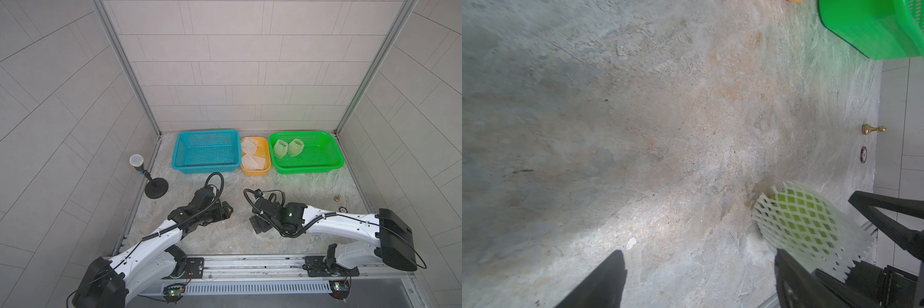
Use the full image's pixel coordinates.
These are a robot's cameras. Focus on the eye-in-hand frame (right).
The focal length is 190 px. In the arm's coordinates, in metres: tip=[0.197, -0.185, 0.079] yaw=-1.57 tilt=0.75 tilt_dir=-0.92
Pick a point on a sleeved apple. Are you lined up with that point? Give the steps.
Sleeved apple: pixel (803, 220)
Spot straight below the gripper: (651, 214)
Error right in the picture ≈ 0.150 m
Error up in the picture ≈ -0.025 m
Picture right, in the arm's axes = (cos(yaw), sin(yaw)) = (cos(-1.57), sin(-1.57)) = (0.001, -1.000)
Picture up, in the arm's axes = (-sin(yaw), cos(yaw)) = (1.000, 0.001)
Move = error right · picture right + error up · picture up = 0.150 · (0.001, -1.000) + (-0.025) · (1.000, 0.001) = (-0.025, -0.150) m
Target = tip + move = (0.197, -0.185) + (-0.025, -0.150) = (0.172, -0.335) m
Distance to move = √((-0.025)² + (-0.150)²) = 0.152 m
Lined up (within 0.02 m)? 0.152 ≥ 0.02, so no
